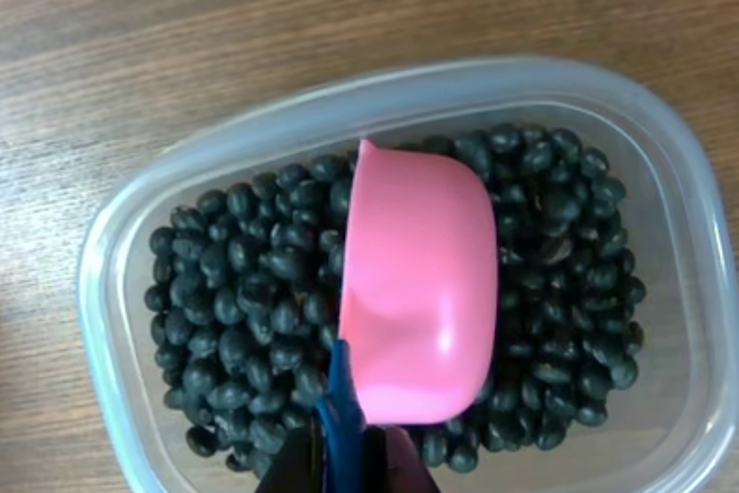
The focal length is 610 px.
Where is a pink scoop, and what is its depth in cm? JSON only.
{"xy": [420, 249], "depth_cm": 13.4}
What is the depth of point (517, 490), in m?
0.16
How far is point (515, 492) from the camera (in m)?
0.16
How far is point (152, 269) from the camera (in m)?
0.17
